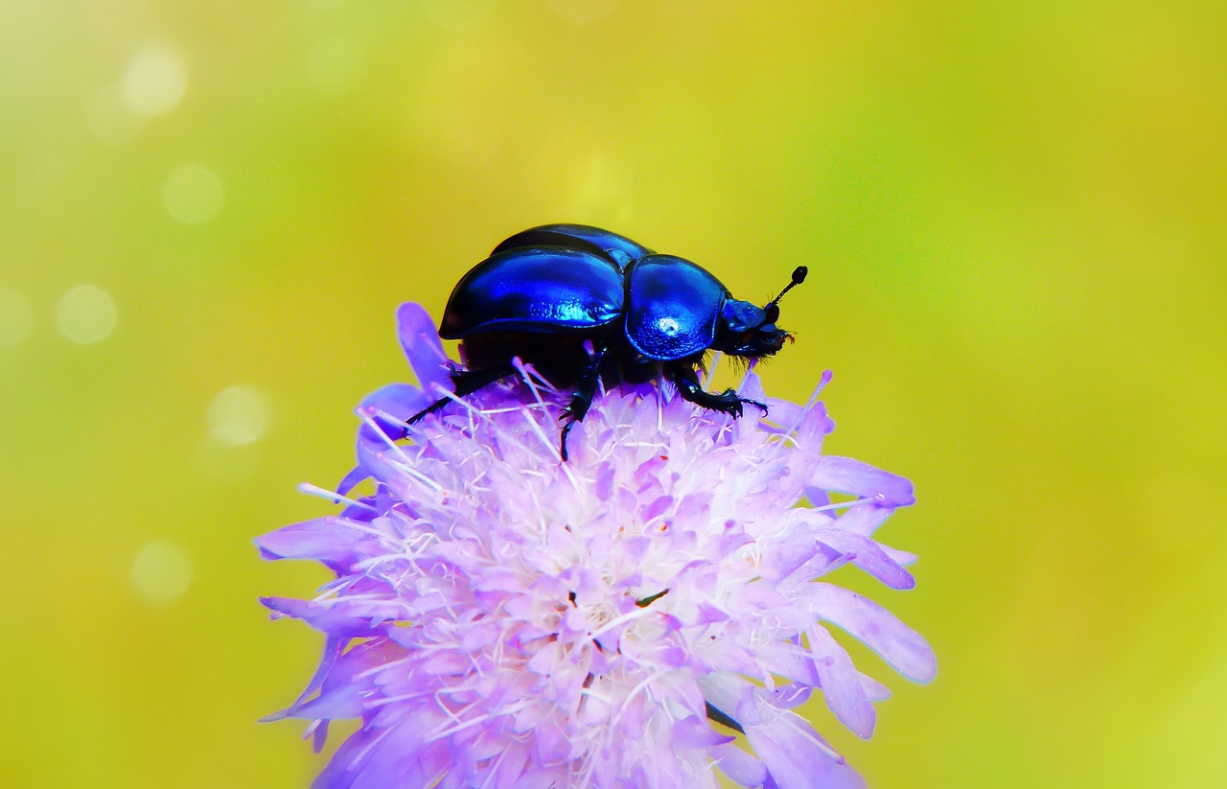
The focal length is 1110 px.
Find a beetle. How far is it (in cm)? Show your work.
Position in the image: (601, 316)
Edge pixels: (443, 313), (789, 336)
Size in the image = √((789 − 443)² + (336 − 313)²) = 347 px
Physical size ≈ 1.6 cm
Depth = focal length × physical size / size in the image = 1110 × 1.6 / 347 = 5.1 cm
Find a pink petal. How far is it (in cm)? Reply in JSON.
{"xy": [874, 628], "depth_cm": 5.1}
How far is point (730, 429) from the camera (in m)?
0.053
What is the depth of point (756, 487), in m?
0.051
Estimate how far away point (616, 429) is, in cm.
5.1
